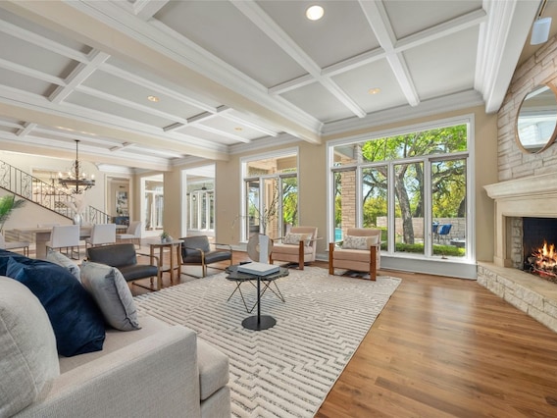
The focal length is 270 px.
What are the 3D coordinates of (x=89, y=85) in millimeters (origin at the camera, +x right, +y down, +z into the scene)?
(-2712, -1769, 3867)

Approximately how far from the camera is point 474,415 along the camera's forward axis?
1.55 meters

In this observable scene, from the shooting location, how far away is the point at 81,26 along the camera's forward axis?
2330mm

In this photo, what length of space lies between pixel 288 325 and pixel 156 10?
3254mm

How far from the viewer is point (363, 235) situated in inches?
203

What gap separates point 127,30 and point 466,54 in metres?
3.88

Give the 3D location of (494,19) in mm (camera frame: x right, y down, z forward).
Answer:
(2101, -1842, 2581)

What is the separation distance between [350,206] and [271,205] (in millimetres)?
2299

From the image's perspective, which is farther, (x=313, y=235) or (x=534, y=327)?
(x=313, y=235)

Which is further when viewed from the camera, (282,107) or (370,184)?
(370,184)

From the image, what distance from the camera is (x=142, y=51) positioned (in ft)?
8.96

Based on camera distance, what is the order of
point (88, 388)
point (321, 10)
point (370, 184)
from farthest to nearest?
point (370, 184), point (321, 10), point (88, 388)

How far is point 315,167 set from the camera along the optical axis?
625cm

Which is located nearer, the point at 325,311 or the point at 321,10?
the point at 321,10

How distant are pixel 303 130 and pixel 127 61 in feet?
11.2

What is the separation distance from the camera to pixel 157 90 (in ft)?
13.1

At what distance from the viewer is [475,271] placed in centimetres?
444

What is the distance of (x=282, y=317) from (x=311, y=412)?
137cm

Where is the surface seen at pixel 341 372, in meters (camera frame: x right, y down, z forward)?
(0.47, 1.20, 1.96)

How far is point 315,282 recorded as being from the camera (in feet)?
14.2

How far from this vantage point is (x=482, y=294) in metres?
3.69

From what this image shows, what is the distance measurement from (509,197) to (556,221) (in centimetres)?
58

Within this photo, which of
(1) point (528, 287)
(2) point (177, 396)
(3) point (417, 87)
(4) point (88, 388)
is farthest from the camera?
(3) point (417, 87)
